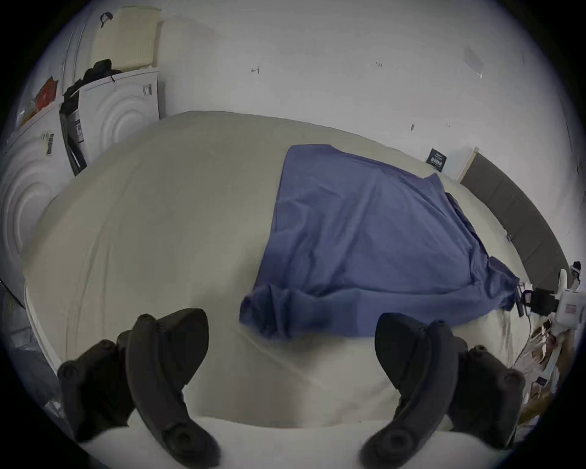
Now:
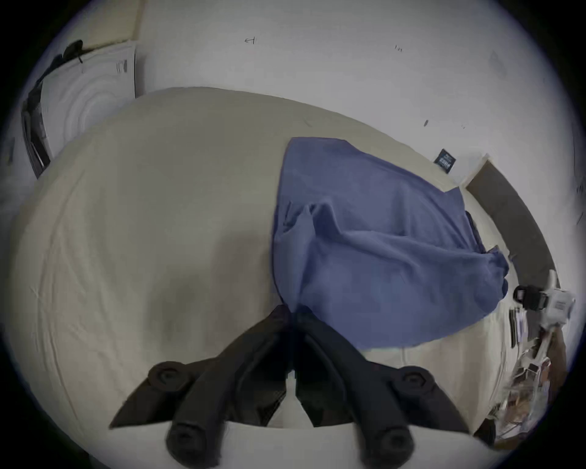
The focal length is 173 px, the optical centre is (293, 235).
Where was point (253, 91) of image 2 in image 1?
[261, 113]
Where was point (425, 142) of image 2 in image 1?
[414, 144]
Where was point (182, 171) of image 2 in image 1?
[222, 163]
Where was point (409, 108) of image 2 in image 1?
[395, 115]
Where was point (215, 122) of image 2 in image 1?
[237, 137]
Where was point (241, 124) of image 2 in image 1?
[255, 138]
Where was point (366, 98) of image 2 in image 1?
[355, 112]
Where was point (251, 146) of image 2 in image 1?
[263, 151]
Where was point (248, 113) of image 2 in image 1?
[259, 131]
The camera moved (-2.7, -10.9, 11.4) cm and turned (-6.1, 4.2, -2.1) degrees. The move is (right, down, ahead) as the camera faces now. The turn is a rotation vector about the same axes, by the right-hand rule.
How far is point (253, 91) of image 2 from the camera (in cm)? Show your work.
In image 1: (261, 113)
Lens distortion: too large to triangulate
Depth ≈ 61.8 cm
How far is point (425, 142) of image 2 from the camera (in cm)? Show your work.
In image 1: (414, 144)
Lens distortion: too large to triangulate
Depth ≈ 73.3 cm
